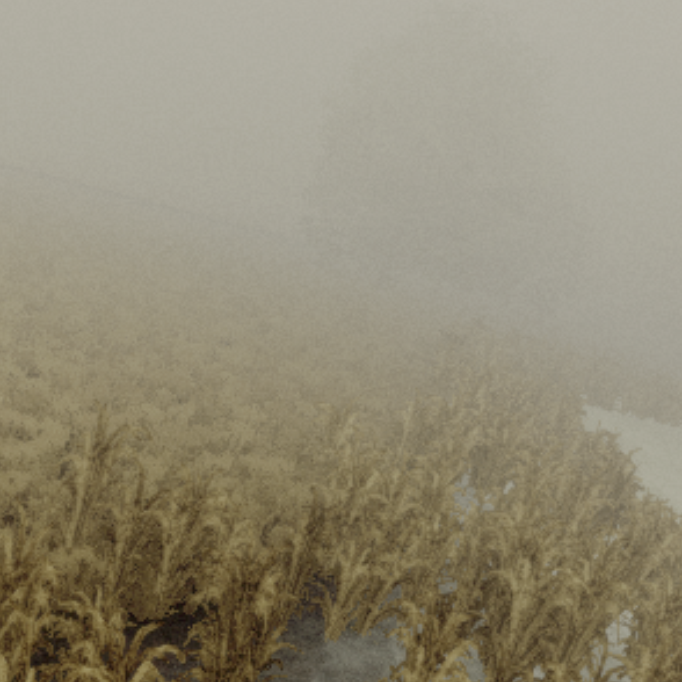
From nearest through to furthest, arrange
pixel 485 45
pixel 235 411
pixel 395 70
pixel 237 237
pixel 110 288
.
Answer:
pixel 235 411, pixel 110 288, pixel 485 45, pixel 395 70, pixel 237 237

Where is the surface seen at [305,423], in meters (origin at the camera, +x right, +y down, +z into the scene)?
(-0.77, 1.64, 15.11)

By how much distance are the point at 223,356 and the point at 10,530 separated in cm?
1017

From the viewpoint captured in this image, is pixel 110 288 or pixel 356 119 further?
pixel 356 119

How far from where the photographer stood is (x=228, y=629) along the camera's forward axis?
7.12m

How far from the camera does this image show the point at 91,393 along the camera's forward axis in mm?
12498

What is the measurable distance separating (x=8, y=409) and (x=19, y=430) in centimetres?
52

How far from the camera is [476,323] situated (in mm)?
33566

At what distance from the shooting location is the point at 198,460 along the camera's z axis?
1175 centimetres

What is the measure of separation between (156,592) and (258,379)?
9.93m

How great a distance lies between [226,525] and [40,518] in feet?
7.05

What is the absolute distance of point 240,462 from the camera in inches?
474

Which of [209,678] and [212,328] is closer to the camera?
[209,678]

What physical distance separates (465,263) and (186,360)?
111ft

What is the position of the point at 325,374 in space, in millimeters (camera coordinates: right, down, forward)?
(-439, 829, 19216)

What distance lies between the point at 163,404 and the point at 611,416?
81.1 ft

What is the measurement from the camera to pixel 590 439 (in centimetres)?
1871

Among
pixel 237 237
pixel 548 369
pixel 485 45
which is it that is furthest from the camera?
pixel 237 237

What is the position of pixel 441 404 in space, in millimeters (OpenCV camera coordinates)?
(2044, 1287, 15651)

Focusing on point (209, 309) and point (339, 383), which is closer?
point (339, 383)
